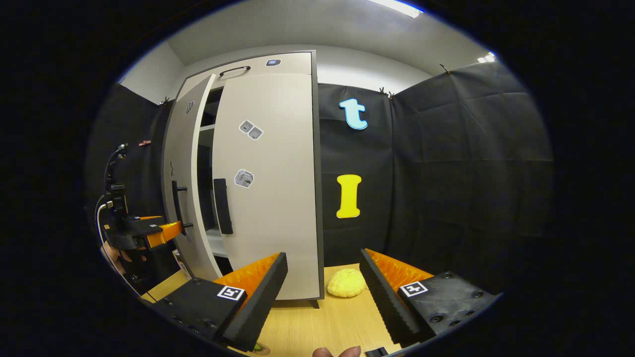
depth check: the spot at pixel <417, 256> beyond the spot at pixel <231, 83>?
(A) Yes
(B) No
=> (A) Yes
How far from the camera would you say the spot at pixel <447, 233> is?
(A) 86.5 cm
(B) 125.2 cm
(C) 59.8 cm
(D) 41.3 cm
=> (C) 59.8 cm
Which has the larger distance to the camera, the spot at pixel <323, 184> or the spot at pixel <235, 88>?
(A) the spot at pixel <235, 88>
(B) the spot at pixel <323, 184>
=> (B) the spot at pixel <323, 184>
How far is the spot at pixel <247, 143> to the spot at pixel <231, 83>?
(A) 41.6 cm
(B) 23.0 cm
=> (B) 23.0 cm
I need the actual distance from the spot at pixel <447, 233> to the spot at pixel <323, 184>, not the on-screen one.
(A) 202.7 cm
(B) 322.1 cm
(C) 127.6 cm
(D) 80.3 cm
=> (D) 80.3 cm
